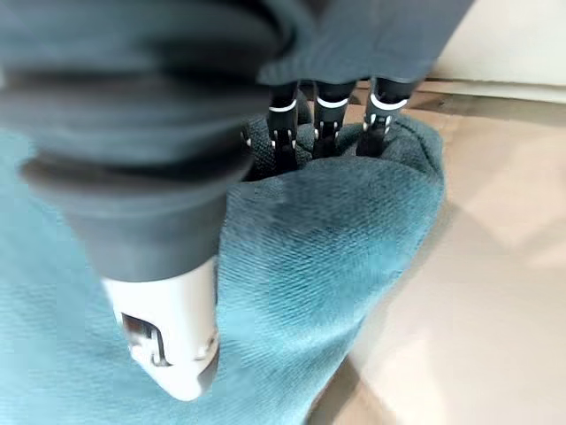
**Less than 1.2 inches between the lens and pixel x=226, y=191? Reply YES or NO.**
NO

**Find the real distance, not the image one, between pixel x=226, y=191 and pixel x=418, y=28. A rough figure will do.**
around 2 inches

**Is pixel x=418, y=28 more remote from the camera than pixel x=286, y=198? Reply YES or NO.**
NO

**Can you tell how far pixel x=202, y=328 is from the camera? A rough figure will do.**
around 3 inches

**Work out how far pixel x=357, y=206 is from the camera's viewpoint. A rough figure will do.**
around 4 inches

